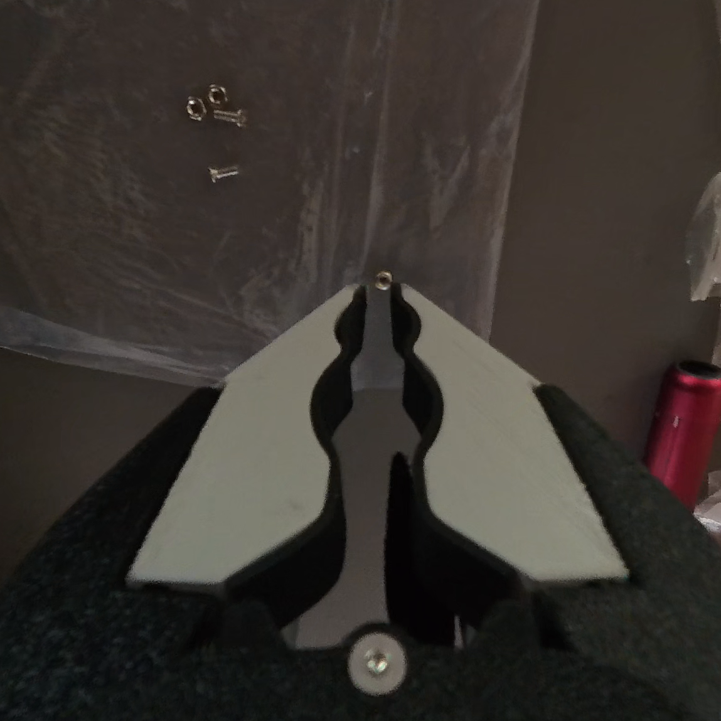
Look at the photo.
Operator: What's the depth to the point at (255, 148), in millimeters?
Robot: It's 148 millimeters away.
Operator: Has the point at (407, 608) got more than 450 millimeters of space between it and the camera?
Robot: no
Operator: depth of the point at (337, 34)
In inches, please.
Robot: About 5 inches.
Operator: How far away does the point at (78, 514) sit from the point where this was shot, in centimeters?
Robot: 7 centimeters, roughly.
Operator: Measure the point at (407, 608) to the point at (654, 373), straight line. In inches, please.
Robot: About 6 inches.
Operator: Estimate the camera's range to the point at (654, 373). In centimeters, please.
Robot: I'd estimate 18 centimeters.
